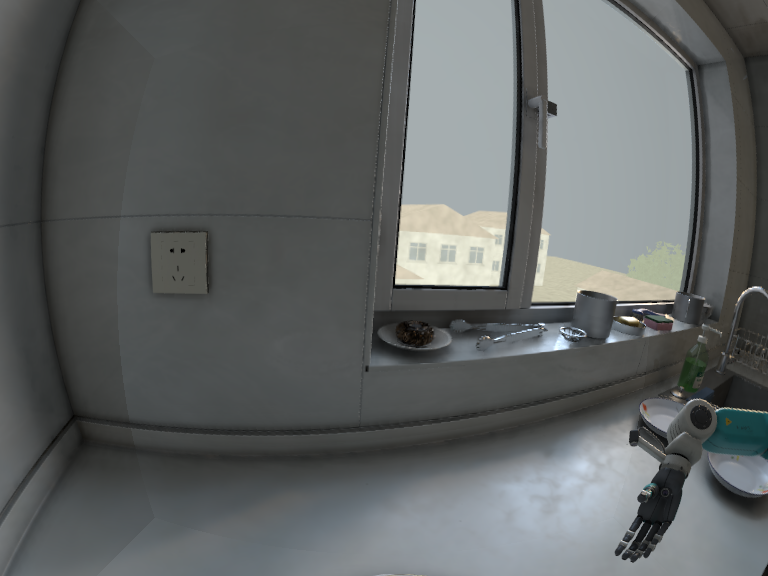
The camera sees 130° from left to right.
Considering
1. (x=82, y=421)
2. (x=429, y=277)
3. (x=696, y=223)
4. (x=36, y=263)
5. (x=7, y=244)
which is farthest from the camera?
(x=429, y=277)

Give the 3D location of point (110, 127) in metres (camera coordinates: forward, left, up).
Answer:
(0.341, 0.398, 0.233)

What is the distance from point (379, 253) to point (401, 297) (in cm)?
10.0

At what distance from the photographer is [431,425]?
1.897 ft

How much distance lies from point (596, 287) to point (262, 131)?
2531.4cm

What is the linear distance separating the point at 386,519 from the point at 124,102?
2.322ft

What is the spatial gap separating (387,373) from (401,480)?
180mm

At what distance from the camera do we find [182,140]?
1.251 ft

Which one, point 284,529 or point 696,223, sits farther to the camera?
point 696,223

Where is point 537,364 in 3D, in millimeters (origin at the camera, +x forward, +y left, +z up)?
(633, -313, -156)

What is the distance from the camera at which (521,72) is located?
0.633m

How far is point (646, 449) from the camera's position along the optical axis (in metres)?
0.301

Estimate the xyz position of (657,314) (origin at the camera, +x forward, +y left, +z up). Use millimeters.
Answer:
(926, -967, -94)

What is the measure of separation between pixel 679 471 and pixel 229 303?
2.066ft

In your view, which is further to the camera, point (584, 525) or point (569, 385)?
point (569, 385)

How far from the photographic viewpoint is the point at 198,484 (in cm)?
40.6

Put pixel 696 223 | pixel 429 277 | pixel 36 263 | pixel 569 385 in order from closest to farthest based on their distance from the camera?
1. pixel 36 263
2. pixel 569 385
3. pixel 696 223
4. pixel 429 277

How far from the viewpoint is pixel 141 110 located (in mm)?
351

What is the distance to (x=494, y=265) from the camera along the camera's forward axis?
34.605 m

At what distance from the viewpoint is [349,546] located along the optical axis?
34.7 centimetres

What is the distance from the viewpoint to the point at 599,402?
71.8cm

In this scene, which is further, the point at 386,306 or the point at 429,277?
the point at 429,277

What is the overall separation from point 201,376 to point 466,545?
0.457 meters
